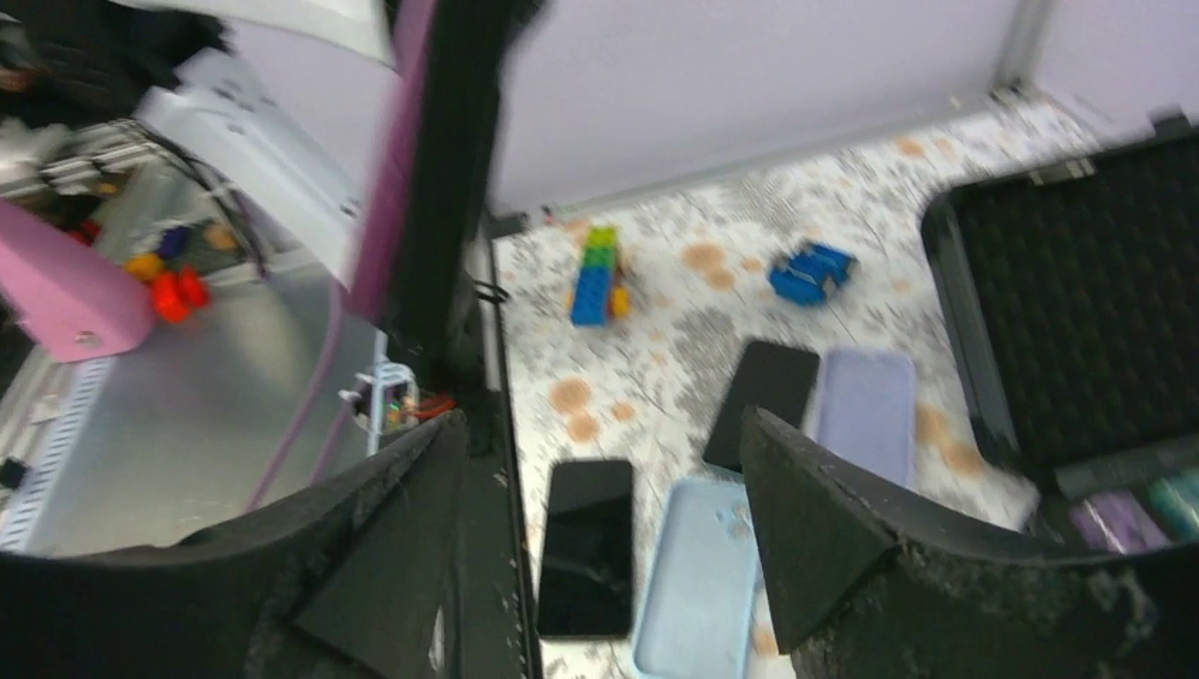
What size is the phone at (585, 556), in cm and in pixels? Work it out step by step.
True size: about 14.0 cm
Edges: (585, 461), (585, 638)
Size in pixels = 638 - 461 = 177 px
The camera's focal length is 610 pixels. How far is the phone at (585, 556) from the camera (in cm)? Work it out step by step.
Depth = focal length * true size / size in pixels = 610 * 14.0 / 177 = 48.2 cm
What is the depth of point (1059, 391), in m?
0.421
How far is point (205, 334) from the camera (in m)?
0.728
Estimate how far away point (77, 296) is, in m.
0.678
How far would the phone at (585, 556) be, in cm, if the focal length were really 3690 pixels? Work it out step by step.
Depth = focal length * true size / size in pixels = 3690 * 14.0 / 177 = 291.9 cm
